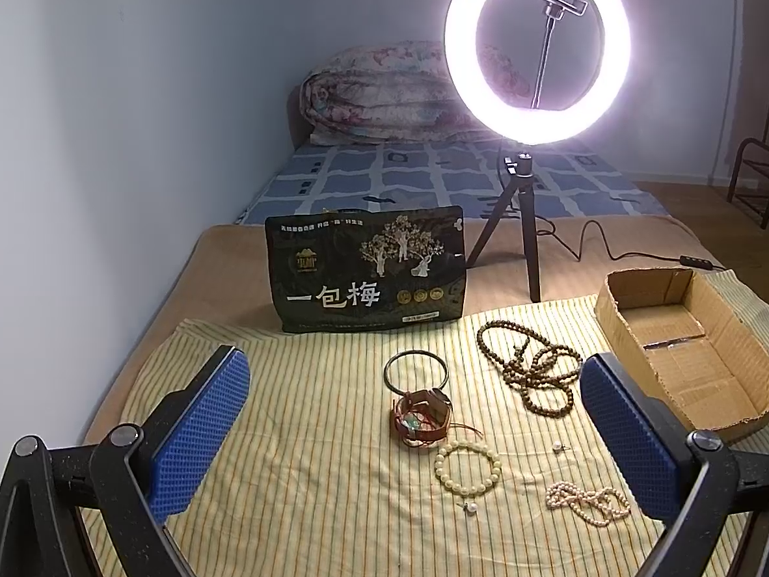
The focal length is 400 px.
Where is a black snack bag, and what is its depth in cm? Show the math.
Position in the image: (365, 270)
Endpoints: (268, 275), (467, 264)
Apparent size = sqrt((467 - 268)^2 + (275 - 264)^2) = 199 px
Physical size ≈ 23.9 cm
Distance = focal length * physical size / apparent size = 400 * 23.9 / 199 = 48.0 cm
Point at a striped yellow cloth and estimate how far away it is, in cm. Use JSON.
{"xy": [293, 478], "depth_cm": 30.9}
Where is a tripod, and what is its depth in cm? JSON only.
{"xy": [529, 234], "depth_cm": 54.1}
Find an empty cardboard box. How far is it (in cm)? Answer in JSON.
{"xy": [691, 354], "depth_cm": 41.0}
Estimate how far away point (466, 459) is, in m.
0.331
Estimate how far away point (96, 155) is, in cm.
37.7
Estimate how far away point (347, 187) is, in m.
0.961
